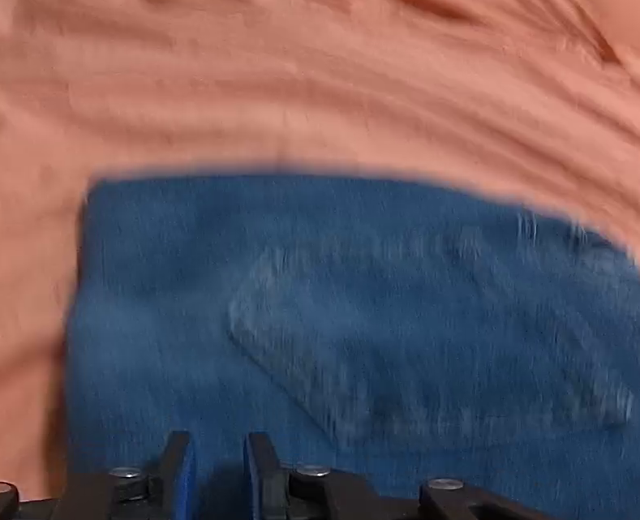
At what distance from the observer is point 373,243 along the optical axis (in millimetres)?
277

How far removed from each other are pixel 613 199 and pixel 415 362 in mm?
382

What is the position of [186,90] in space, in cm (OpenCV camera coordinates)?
(-9.4, -12.5, 41.5)

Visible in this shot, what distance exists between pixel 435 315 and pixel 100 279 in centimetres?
13.8

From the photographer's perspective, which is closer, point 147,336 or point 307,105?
point 147,336

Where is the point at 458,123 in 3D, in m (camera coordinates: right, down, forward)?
(0.121, -0.117, 0.497)

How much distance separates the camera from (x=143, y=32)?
0.486 metres

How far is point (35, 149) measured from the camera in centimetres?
31.1

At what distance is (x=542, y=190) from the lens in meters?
0.459

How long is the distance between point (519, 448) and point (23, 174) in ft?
0.898

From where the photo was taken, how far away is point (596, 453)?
19.9 cm

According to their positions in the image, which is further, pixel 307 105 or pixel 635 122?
pixel 635 122

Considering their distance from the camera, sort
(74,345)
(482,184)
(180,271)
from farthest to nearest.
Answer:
(482,184), (180,271), (74,345)

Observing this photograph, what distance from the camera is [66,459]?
0.170 meters

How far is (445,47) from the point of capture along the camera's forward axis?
735mm

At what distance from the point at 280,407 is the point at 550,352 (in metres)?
0.114

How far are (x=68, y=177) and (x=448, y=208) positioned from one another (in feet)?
0.671

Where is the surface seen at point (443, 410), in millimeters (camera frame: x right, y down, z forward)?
(44, 52, 201)

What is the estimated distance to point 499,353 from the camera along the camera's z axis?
0.224m

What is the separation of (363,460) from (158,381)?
0.239 ft

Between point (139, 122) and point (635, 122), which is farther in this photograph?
point (635, 122)

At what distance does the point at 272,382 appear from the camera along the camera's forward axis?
199 millimetres

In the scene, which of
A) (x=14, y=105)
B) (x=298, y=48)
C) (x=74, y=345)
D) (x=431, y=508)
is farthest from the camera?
(x=298, y=48)
